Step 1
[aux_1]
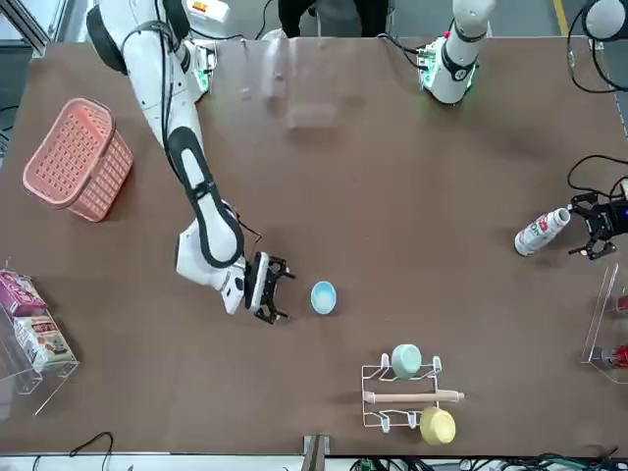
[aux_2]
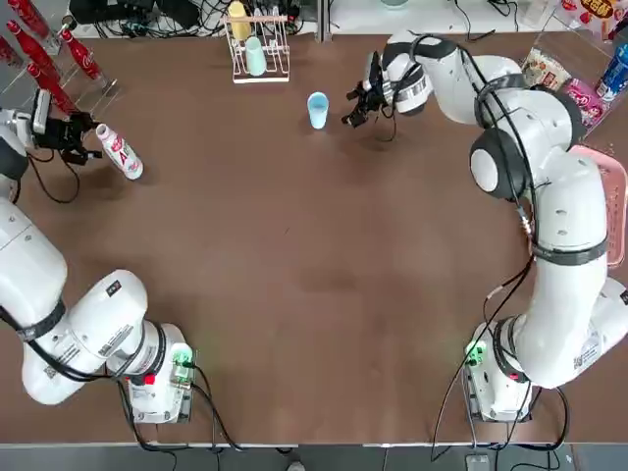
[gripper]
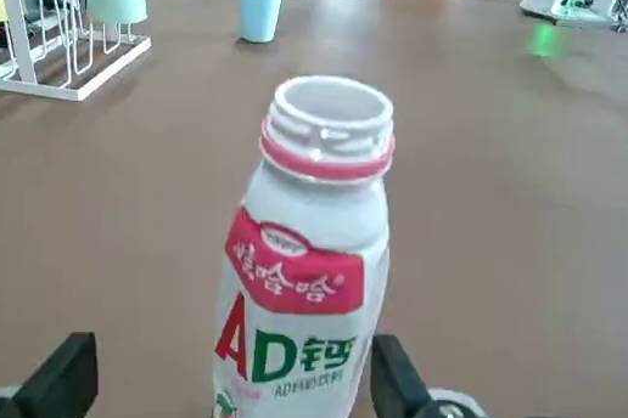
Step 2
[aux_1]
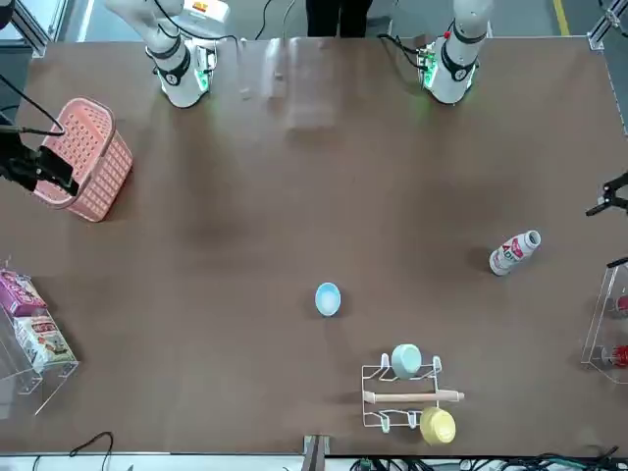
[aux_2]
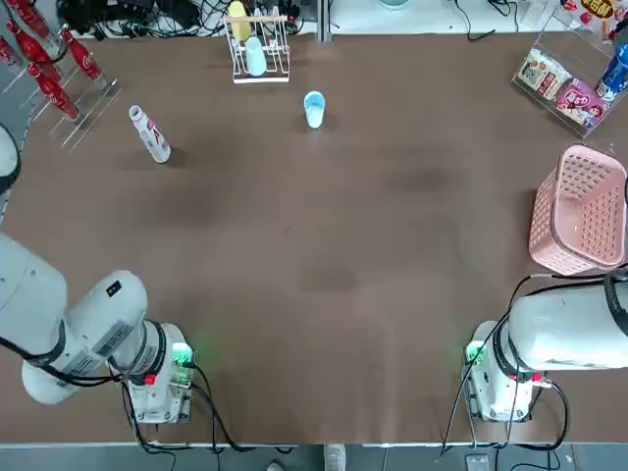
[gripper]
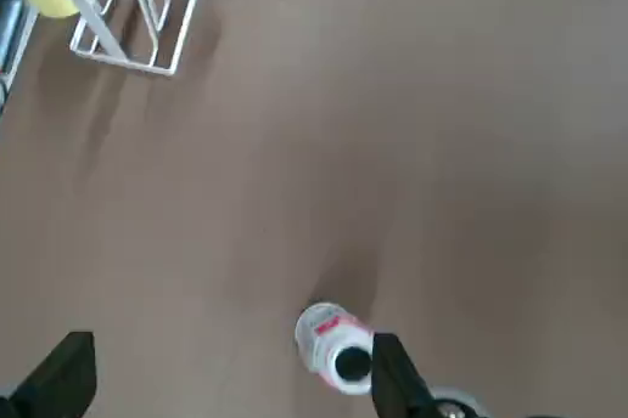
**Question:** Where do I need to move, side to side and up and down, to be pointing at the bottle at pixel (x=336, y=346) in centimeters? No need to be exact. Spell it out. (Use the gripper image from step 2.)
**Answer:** Right six centimetres; down nine centimetres

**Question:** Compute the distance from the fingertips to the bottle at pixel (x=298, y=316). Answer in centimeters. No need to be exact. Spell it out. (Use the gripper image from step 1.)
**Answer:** Two centimetres

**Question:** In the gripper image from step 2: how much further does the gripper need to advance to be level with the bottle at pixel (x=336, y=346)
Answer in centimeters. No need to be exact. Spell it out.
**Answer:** Eighteen centimetres

